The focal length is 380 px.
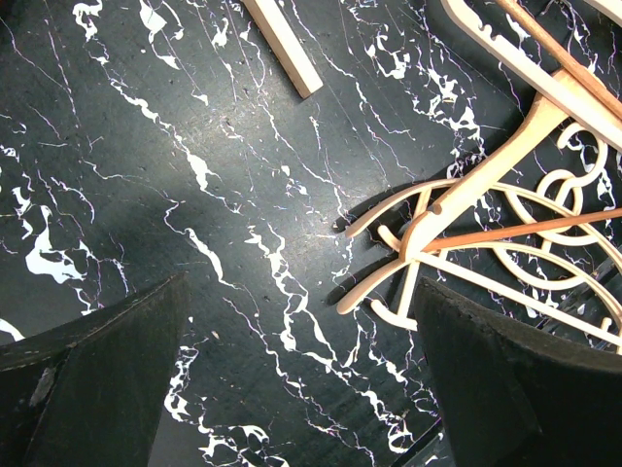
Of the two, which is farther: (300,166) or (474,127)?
(474,127)

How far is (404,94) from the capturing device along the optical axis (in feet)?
1.097

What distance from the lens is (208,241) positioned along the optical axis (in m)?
0.303

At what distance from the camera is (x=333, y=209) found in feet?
1.083

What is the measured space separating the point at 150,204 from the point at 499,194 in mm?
325

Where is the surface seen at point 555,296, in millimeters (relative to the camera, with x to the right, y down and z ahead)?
(280, 67, 420)

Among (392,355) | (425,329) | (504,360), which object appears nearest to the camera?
(504,360)

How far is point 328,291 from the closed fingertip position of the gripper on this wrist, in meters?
0.194

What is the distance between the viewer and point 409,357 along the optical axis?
14.78 inches

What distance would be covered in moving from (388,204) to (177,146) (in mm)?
174

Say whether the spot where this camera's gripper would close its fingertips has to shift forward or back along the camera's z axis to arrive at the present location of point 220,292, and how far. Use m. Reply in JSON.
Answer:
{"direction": "forward", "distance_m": 0.162}

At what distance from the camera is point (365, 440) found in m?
0.375

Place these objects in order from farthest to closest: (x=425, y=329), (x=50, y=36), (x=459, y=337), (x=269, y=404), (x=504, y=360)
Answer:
1. (x=269, y=404)
2. (x=50, y=36)
3. (x=425, y=329)
4. (x=459, y=337)
5. (x=504, y=360)

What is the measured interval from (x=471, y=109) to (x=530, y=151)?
83 mm

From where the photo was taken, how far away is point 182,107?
0.284 meters

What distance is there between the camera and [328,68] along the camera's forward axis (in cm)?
31.2

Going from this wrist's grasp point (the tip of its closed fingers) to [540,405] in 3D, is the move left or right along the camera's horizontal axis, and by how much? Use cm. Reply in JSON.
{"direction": "right", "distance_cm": 4.5}

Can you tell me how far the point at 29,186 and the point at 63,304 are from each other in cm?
8.7

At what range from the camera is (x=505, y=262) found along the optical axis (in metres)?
0.379

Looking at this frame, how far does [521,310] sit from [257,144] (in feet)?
1.082

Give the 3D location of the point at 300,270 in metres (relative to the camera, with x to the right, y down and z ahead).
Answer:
(-0.003, 0.030, 0.329)

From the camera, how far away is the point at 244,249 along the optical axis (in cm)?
31.2

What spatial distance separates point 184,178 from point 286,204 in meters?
0.083

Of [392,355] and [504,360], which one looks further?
[392,355]

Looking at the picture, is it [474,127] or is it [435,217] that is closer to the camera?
[435,217]

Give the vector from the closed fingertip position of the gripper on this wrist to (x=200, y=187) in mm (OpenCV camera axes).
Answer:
(-78, -57, 146)

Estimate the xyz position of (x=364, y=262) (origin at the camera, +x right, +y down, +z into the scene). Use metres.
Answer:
(0.055, 0.024, 0.346)
